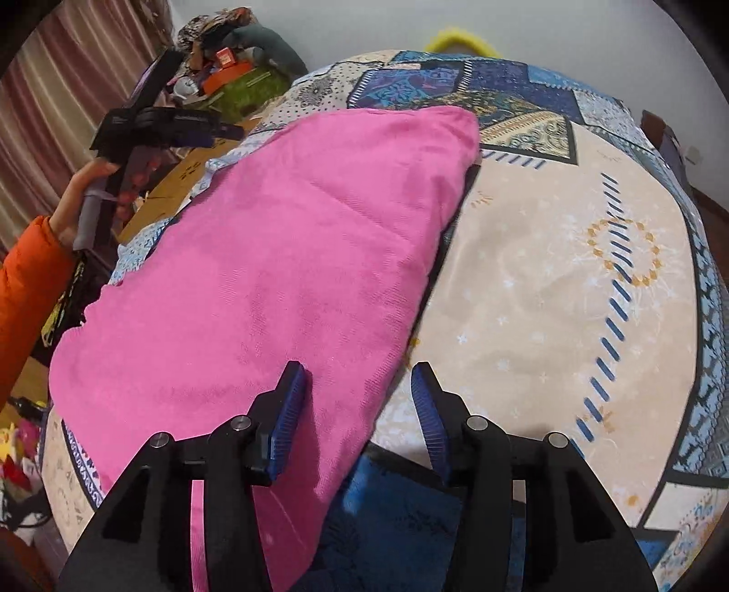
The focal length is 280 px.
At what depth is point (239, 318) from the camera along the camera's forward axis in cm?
12.7

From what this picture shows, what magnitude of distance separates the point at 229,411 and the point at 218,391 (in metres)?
0.011

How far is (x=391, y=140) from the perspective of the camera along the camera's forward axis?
160 mm

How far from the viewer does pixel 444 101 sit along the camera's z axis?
8.81 inches

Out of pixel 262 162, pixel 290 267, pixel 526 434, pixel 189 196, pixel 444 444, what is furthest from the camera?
pixel 189 196

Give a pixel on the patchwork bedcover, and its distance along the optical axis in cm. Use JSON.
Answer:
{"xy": [570, 282], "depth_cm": 11.1}

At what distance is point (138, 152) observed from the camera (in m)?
0.184

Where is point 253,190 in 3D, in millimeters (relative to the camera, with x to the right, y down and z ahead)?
(-76, -81, 185)

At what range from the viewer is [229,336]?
12.3 centimetres

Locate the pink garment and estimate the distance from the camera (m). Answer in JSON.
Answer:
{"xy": [274, 273], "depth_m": 0.135}

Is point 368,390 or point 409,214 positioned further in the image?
point 409,214

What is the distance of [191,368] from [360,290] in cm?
9.0

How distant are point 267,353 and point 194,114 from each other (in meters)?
0.245

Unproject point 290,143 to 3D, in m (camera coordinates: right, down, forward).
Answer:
(-0.056, -0.133, 0.206)

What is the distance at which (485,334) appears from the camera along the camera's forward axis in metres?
0.121

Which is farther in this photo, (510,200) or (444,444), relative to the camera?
(510,200)

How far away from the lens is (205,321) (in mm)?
129

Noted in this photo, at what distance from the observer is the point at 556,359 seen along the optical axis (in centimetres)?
10.3

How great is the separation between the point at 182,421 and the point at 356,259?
11.3cm
